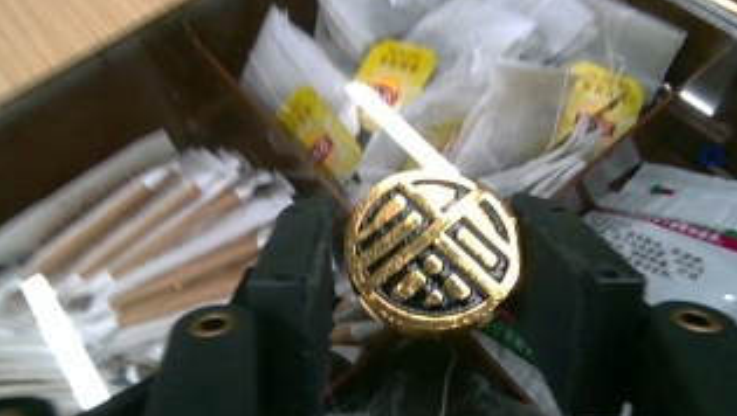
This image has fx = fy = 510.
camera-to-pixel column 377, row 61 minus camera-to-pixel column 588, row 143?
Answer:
About 0.032 m.
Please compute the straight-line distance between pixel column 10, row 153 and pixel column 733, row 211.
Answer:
About 0.211 m.
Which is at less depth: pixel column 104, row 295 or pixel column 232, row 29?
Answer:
Pixel column 104, row 295.
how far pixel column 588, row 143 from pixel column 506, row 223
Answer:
About 0.061 m.
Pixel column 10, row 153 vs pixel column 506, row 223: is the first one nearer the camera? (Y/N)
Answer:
N.
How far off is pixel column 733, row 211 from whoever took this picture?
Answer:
About 0.137 m.
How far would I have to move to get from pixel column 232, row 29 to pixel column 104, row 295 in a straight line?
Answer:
About 0.097 m.
